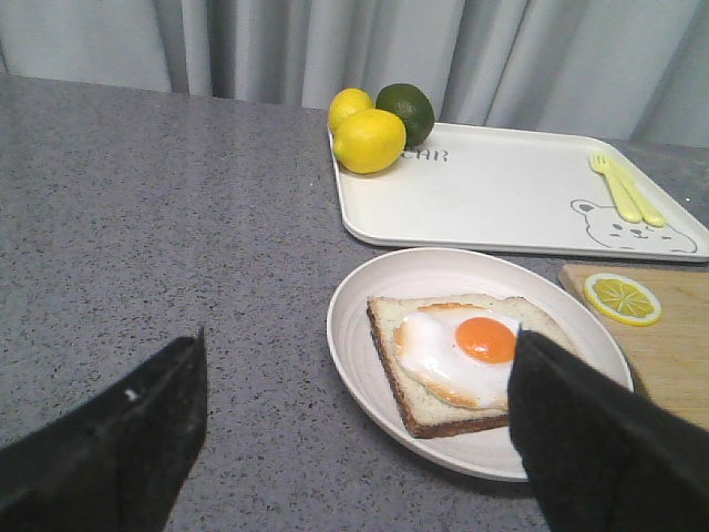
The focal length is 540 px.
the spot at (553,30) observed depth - 70.2 cm
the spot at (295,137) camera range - 62.8 cm
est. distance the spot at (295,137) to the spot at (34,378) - 38.7 cm
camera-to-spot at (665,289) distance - 45.8 cm
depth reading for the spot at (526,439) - 9.9 cm
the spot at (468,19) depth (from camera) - 68.6 cm
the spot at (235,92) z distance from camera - 72.4 cm
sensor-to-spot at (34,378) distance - 31.5 cm
